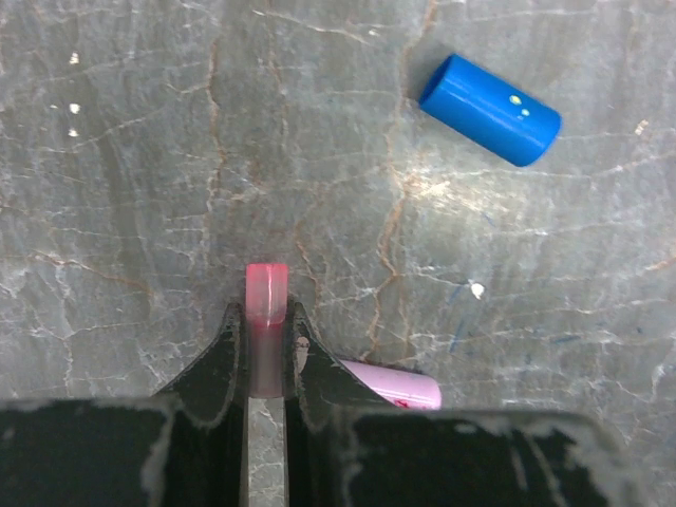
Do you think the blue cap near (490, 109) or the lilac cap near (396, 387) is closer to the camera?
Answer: the blue cap
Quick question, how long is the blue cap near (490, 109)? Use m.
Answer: 0.03m
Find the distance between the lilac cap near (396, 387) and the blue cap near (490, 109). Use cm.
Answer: 9cm
